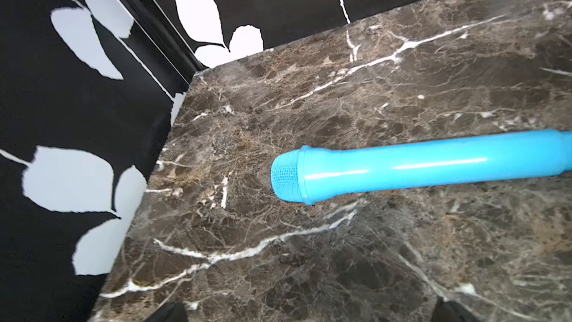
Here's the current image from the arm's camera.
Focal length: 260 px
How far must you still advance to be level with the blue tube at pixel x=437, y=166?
11.1 cm

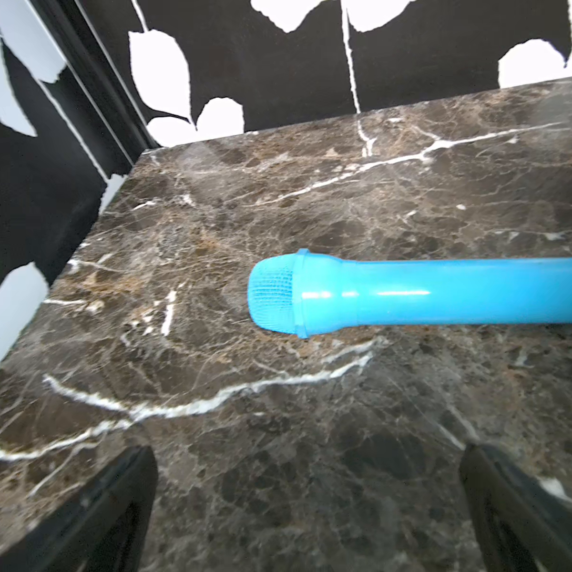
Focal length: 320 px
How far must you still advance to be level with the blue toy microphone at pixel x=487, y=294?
8.1 cm

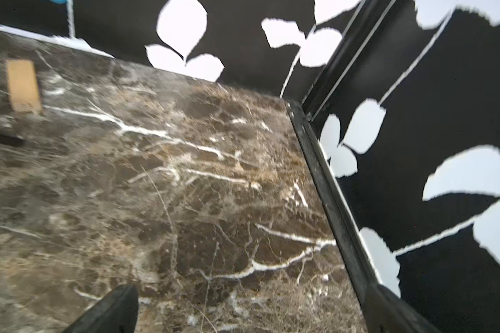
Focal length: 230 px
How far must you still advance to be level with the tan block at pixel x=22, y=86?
21.7 cm

